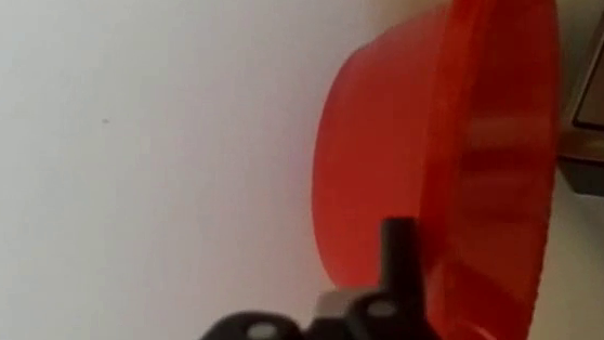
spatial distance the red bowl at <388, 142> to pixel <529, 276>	9.1 cm
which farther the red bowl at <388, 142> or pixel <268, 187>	pixel <268, 187>
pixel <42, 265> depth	19.6 cm
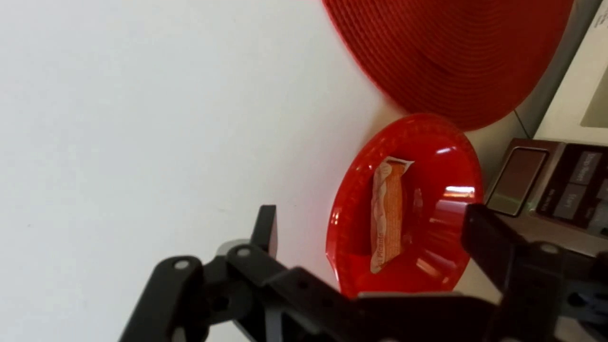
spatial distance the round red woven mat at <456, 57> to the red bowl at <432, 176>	10.2 cm
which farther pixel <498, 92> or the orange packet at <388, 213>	pixel <498, 92>
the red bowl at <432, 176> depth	26.5 cm
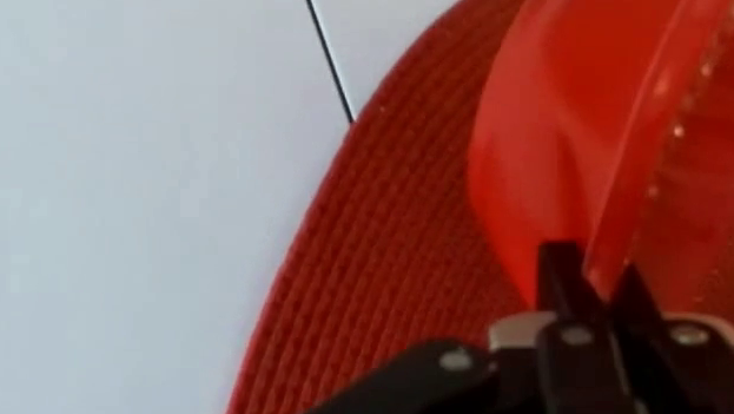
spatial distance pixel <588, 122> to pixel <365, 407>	7.5 cm
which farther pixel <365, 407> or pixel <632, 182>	pixel <632, 182>
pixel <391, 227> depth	22.0 cm
